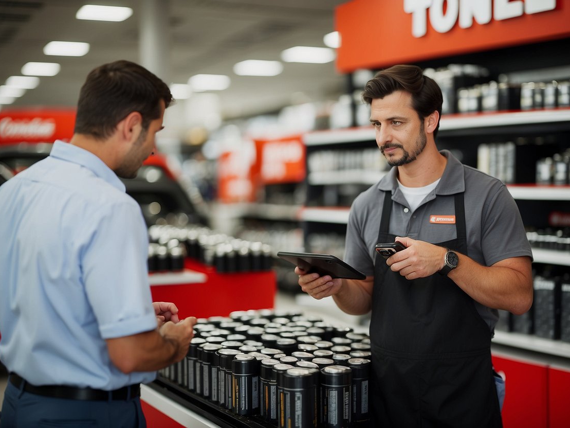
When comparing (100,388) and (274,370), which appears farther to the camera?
(274,370)

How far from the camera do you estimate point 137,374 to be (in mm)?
1590

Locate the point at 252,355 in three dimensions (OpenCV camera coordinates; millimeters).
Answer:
(-114, 500, 2117)

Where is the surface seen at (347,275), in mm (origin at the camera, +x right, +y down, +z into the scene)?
(209, 208, 2016)

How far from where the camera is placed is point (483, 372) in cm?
200

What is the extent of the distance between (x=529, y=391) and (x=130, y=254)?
2849mm

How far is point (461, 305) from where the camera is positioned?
2008 mm

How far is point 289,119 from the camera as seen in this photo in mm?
15227

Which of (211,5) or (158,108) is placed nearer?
(158,108)

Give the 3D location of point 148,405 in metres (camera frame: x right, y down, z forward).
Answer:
(-0.59, 0.83, 2.60)

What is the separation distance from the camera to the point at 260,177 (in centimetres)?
1009

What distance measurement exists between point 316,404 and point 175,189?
4681 mm

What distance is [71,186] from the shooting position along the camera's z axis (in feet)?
4.86

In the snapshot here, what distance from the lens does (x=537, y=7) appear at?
371 centimetres

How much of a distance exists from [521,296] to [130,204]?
127 cm

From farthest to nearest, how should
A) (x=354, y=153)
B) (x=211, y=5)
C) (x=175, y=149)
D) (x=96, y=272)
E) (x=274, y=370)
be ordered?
(x=175, y=149) > (x=211, y=5) > (x=354, y=153) > (x=274, y=370) > (x=96, y=272)

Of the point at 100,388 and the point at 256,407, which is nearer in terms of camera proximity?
the point at 100,388

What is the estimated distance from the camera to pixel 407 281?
2.07m

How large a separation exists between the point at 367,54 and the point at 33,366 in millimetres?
4225

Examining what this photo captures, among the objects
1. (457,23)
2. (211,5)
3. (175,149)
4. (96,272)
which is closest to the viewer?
(96,272)

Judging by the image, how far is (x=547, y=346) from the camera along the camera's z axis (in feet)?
11.3

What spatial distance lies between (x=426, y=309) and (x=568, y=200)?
2.67 m

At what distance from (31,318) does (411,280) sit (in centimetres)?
121
